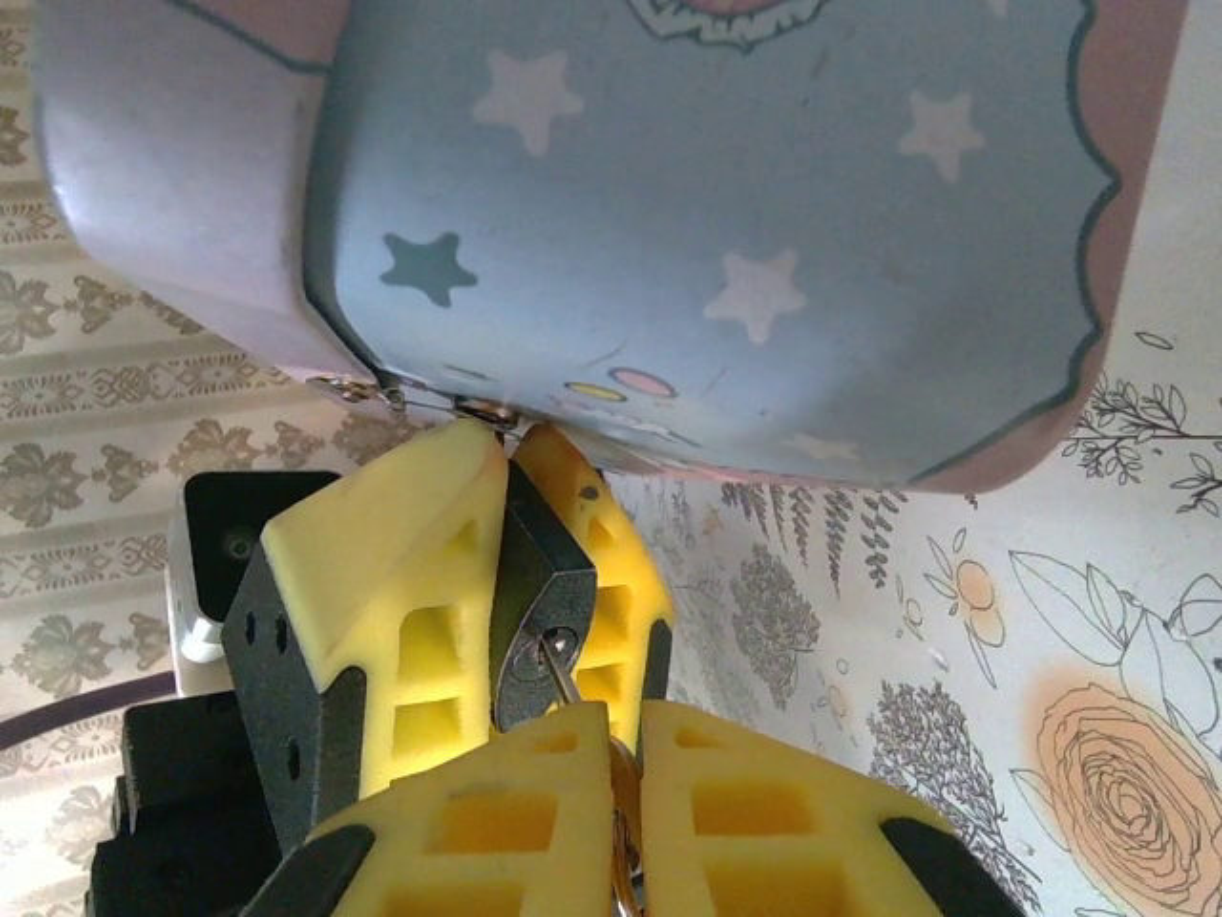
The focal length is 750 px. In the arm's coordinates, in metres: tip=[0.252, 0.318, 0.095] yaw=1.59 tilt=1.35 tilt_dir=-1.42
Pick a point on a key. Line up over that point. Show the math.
Key: at (556, 665)
Where the gripper would land: (1170, 624)
Error right in the image: about -0.018 m
Error up in the image: about -0.004 m
Image right, in the arm's axes = (cos(yaw), sin(yaw)) = (cos(1.59), sin(1.59)) = (-0.019, 1.000)
Image up, in the arm's axes = (-sin(yaw), cos(yaw)) = (-1.000, -0.019)
Move = error right * image right + error up * image up = -0.018 * (-0.019, 1.000) + (-0.004) * (-1.000, -0.019) = (0.004, -0.018) m
Goal = tip + move = (0.252, 0.318) + (0.004, -0.018) = (0.256, 0.300) m
Length of the move = sqrt(0.004^2 + (-0.018)^2) = 0.018 m
Lined up before the move (within 0.02 m)? 0.018 < 0.02, so yes
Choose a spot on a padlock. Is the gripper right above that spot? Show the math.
Padlock: at (539, 608)
Where the gripper would land: (1170, 624)
Error right in the image: about -0.019 m
Error up in the image: about 0.007 m
Image right, in the arm's axes = (cos(yaw), sin(yaw)) = (cos(1.59), sin(1.59)) = (-0.019, 1.000)
Image up, in the arm's axes = (-sin(yaw), cos(yaw)) = (-1.000, -0.019)
Move = error right * image right + error up * image up = -0.019 * (-0.019, 1.000) + 0.007 * (-1.000, -0.019) = (-0.007, -0.019) m
Goal = tip + move = (0.252, 0.318) + (-0.007, -0.019) = (0.245, 0.299) m
Length of the move = sqrt((-0.007)^2 + (-0.019)^2) = 0.02025 m
Lined up (within 0.02 m)? 0.02025 >= 0.02, so no
